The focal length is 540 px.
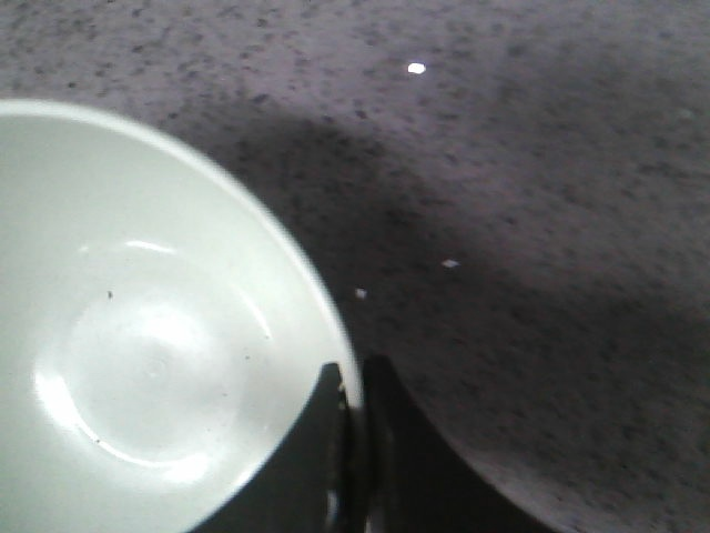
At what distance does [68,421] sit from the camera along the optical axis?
0.154 meters

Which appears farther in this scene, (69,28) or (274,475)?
(69,28)

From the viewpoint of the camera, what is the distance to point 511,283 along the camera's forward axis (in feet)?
0.572

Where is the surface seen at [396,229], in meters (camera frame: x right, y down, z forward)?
(0.015, -0.008, 0.179)

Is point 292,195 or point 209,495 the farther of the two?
point 292,195

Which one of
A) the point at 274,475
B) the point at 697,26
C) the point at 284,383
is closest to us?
the point at 274,475

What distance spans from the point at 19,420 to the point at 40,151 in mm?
77

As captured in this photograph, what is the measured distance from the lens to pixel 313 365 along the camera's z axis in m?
0.133

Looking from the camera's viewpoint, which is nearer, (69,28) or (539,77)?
(539,77)

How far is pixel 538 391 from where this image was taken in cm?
17.4

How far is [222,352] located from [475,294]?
0.081m

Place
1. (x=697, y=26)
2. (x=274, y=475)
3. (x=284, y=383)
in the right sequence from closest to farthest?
(x=274, y=475), (x=284, y=383), (x=697, y=26)

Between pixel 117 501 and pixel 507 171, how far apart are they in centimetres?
14.9

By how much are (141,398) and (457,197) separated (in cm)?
11.2

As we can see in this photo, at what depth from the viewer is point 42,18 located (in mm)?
196

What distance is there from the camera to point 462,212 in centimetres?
17.6

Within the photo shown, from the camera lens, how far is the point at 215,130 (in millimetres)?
188

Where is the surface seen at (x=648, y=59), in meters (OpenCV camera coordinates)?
(0.090, -0.059, 0.167)

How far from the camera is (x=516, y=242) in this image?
17.4cm

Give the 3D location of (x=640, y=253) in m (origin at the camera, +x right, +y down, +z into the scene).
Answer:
(0.088, 0.000, 0.168)

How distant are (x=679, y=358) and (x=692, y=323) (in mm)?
11

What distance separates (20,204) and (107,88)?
0.077 meters

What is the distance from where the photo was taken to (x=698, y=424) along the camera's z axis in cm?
16.7
